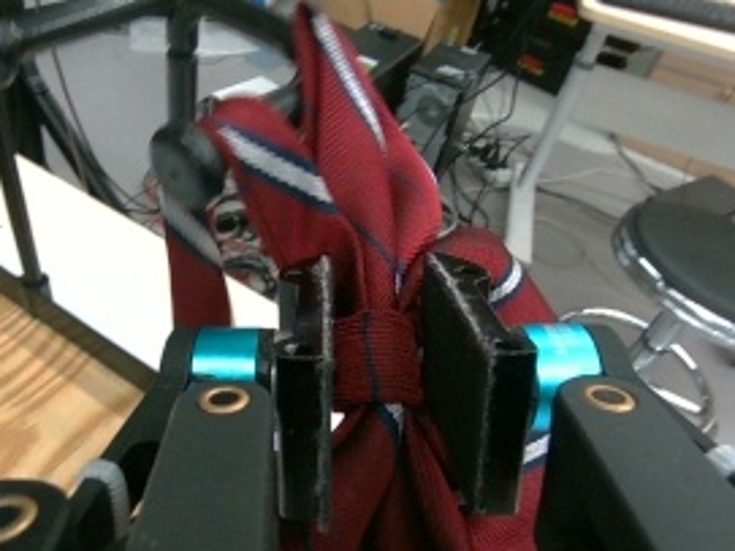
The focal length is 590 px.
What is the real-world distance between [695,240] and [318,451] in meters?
1.04

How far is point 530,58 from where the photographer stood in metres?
2.54

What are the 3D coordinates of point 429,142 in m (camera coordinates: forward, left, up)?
(1.584, -0.162, 0.351)

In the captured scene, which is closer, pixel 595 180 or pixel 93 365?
pixel 93 365

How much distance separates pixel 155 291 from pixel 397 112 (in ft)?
4.42

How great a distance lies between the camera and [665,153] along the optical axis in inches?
89.50

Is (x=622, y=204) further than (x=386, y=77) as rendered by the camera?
Yes

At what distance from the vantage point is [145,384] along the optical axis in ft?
0.83

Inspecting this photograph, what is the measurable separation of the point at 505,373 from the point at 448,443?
0.065 ft

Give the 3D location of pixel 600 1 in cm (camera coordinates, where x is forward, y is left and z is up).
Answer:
(110.8, -41.9, 49.6)

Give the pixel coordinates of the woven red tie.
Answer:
(359, 204)

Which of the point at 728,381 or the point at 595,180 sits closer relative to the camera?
the point at 728,381

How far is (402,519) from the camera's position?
0.317ft

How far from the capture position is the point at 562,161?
2145 mm

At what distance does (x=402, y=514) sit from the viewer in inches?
3.82

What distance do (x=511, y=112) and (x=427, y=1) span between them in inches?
20.48

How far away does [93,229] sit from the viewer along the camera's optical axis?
0.35 m

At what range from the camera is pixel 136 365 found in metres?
0.25
